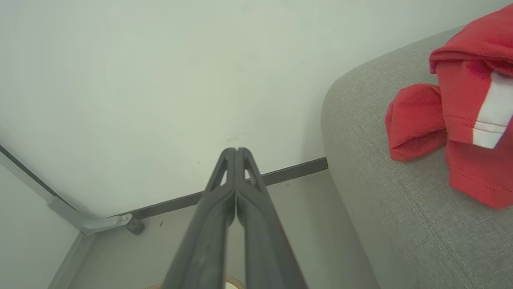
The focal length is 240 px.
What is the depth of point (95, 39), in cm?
51.2
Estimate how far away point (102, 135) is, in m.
0.670
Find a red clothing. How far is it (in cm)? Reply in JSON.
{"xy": [486, 109], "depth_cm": 16.9}
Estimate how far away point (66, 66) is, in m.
0.552
